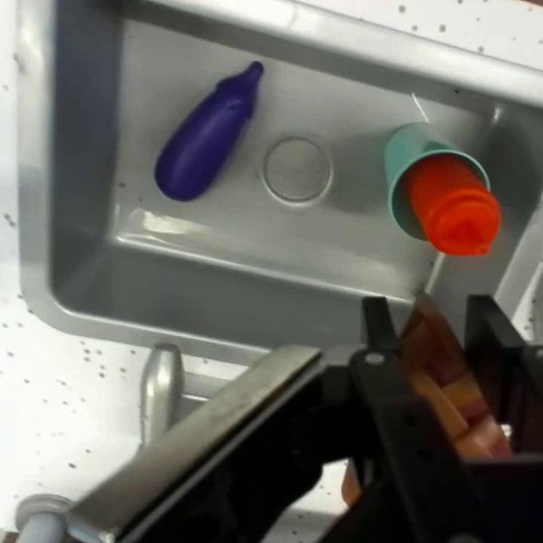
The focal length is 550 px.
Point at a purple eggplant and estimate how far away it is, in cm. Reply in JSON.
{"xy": [197, 149], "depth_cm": 29.3}
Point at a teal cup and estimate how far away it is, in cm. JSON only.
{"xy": [415, 142], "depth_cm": 28.4}
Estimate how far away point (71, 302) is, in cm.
28.7
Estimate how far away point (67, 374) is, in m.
0.32
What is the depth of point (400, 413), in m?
0.10
